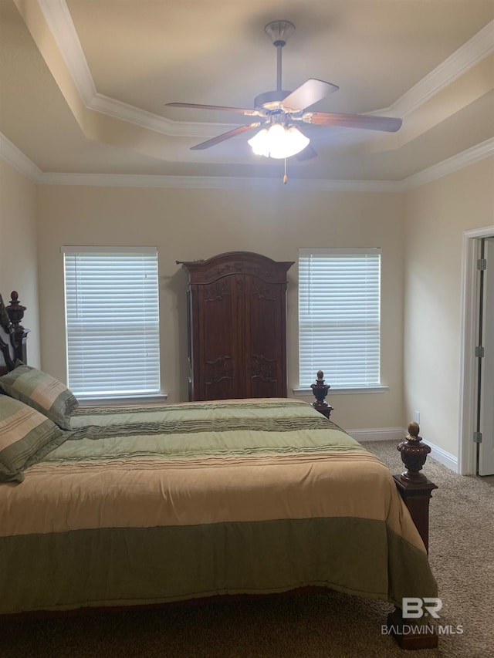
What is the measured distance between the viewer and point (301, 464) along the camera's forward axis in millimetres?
2105

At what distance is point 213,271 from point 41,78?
2.06 m

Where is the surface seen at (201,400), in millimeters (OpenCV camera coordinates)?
(-431, 674, 4230)

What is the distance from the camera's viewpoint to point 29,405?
259 centimetres

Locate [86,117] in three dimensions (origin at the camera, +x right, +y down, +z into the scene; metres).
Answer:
(-1.19, -1.57, 3.35)

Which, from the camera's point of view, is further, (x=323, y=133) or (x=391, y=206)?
(x=391, y=206)

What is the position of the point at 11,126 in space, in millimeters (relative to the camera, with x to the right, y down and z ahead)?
(-1650, -1425, 3162)

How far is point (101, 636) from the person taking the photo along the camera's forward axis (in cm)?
207

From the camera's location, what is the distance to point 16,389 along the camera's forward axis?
260cm

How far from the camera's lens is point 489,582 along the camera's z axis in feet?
8.14

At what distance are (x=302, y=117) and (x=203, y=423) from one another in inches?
73.1

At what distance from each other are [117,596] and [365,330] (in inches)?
149

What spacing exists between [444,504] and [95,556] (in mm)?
2657

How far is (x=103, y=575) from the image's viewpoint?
185 cm

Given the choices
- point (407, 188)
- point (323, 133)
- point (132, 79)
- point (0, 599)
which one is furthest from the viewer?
point (407, 188)

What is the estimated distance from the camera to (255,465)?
2.09 m

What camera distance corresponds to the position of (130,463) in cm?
210

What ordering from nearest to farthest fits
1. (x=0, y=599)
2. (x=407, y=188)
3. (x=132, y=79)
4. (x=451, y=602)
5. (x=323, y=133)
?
(x=0, y=599) < (x=451, y=602) < (x=132, y=79) < (x=323, y=133) < (x=407, y=188)

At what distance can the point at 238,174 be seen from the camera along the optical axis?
449 centimetres

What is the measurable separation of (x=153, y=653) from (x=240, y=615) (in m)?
0.43

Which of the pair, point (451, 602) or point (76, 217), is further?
point (76, 217)

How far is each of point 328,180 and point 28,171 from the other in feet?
9.53

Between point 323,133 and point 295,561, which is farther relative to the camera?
point 323,133
